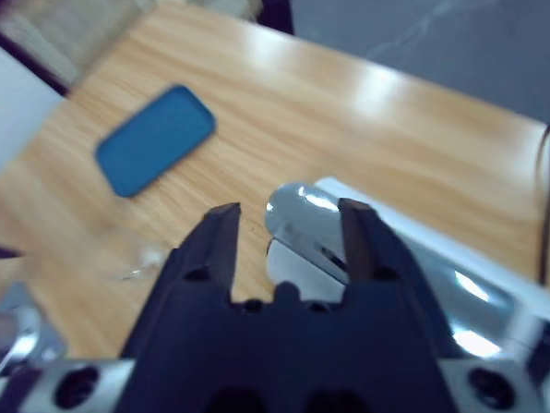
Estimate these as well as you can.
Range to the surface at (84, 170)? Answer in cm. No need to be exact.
Depth: 59 centimetres.
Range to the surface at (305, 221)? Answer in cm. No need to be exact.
Depth: 19 centimetres.
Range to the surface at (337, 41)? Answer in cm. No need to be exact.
Depth: 157 centimetres.
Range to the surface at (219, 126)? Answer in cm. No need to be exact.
Depth: 55 centimetres.
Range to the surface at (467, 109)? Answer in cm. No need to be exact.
Depth: 44 centimetres.
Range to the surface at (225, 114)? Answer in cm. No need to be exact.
Depth: 55 centimetres.
